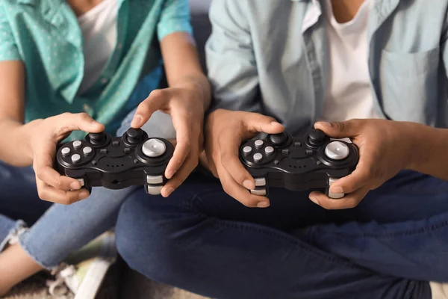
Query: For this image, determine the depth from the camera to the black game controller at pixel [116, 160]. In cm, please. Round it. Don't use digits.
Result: Ninety-six centimetres.
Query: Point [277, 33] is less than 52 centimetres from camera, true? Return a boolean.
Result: False
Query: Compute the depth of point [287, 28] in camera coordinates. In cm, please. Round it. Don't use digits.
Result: One hundred eleven centimetres.
